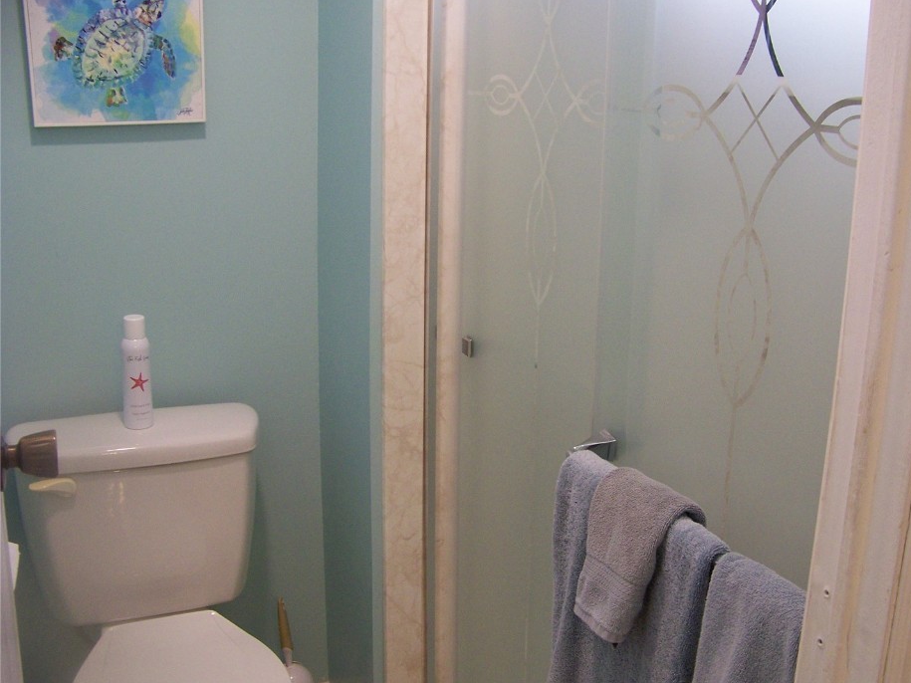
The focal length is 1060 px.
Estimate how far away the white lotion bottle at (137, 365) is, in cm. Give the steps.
Edge pixels: (136, 314), (138, 430)
Actual size ≈ 20.6 cm
Size in the image = √((138 - 136)² + (430 - 314)²) = 116 px
Distance = focal length · actual size / size in the image = 1060 · 20.6 / 116 = 188.2 cm
